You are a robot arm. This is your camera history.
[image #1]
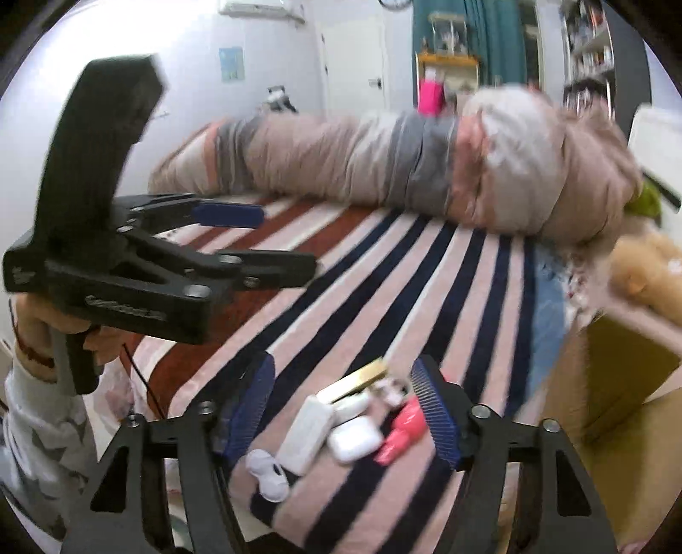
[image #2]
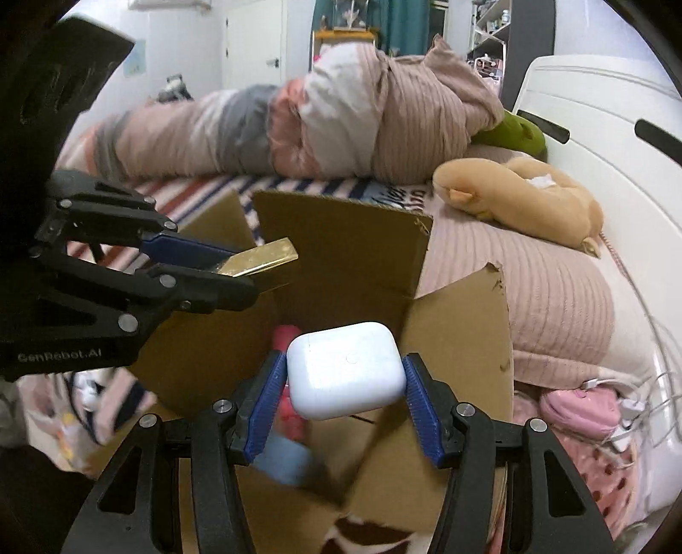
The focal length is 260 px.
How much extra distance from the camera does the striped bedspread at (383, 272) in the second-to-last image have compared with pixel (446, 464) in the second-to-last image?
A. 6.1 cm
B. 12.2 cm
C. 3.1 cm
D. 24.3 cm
D. 24.3 cm
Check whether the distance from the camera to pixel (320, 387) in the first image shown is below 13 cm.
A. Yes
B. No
B. No
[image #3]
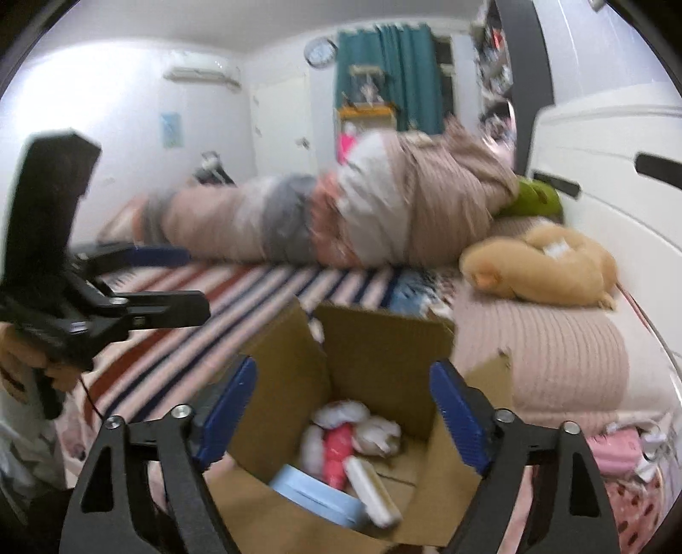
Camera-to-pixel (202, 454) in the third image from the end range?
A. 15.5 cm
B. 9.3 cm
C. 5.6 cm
C. 5.6 cm
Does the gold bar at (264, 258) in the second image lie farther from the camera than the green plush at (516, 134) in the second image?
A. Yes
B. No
B. No
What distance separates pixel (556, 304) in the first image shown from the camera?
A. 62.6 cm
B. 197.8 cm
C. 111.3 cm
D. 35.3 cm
D. 35.3 cm
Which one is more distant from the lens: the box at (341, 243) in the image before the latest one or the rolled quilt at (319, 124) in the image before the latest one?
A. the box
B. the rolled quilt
B. the rolled quilt
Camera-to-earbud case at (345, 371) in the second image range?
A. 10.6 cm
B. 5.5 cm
A. 10.6 cm
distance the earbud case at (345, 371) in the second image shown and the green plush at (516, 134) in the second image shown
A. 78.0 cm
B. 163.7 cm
A. 78.0 cm
